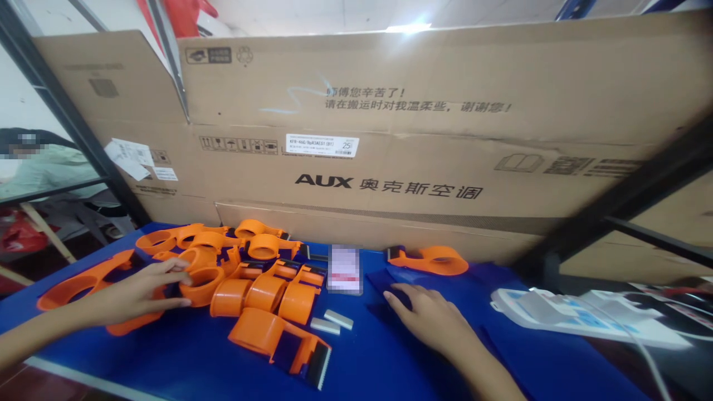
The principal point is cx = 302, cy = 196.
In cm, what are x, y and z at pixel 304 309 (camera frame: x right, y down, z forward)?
(0.4, 24.8, 29.5)

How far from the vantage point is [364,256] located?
480 millimetres

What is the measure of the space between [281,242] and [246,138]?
0.35 metres

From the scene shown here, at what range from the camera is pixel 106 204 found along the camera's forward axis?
1135 mm

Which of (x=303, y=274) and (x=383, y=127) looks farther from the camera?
(x=303, y=274)

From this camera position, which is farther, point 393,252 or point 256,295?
point 393,252

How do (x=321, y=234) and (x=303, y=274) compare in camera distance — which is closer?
(x=303, y=274)

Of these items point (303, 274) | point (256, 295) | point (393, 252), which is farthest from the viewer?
point (393, 252)

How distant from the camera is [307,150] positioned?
373mm

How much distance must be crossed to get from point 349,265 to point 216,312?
327mm

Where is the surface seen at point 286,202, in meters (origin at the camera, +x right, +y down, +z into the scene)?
(-0.041, 0.021, 0.468)

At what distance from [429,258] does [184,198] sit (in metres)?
0.70

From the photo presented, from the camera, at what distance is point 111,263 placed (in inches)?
16.46

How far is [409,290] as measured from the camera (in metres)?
0.33

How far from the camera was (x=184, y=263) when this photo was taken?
0.36 m

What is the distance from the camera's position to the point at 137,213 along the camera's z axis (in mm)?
630

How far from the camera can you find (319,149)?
368 mm

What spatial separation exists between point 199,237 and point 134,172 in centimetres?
31.3

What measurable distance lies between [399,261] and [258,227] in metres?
0.39

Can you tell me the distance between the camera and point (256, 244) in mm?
452

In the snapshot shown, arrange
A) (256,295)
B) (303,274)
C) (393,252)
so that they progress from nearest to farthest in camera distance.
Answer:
(256,295)
(303,274)
(393,252)

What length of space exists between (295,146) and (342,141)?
9.7 centimetres

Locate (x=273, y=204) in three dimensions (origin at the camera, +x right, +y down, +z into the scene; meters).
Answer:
(-0.077, 0.028, 0.478)
